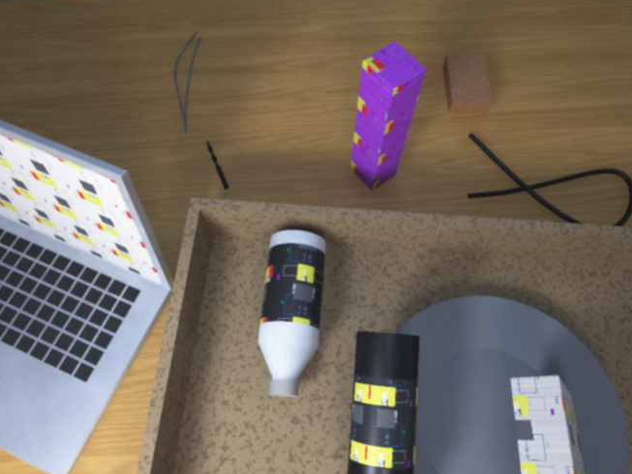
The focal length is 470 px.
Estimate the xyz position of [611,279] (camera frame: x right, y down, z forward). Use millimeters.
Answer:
(346, 50, 549)

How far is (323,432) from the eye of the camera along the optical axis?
48.3cm

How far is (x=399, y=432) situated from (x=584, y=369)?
232 mm

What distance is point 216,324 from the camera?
530 millimetres

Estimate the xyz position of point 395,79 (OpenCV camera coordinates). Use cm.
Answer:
(7.2, -14.3, 43.4)

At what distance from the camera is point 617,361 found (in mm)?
511

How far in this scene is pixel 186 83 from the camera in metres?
0.672

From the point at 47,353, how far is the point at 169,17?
510mm

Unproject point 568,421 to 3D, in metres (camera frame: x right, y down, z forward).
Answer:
(0.219, 0.161, 0.403)

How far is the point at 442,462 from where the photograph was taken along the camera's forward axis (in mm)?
467

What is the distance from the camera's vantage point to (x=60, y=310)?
0.528m

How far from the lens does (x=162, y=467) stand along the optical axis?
43.6 centimetres

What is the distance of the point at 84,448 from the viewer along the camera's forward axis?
0.477 metres

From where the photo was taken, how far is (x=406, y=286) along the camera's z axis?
547 mm

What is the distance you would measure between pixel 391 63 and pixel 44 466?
0.518 metres
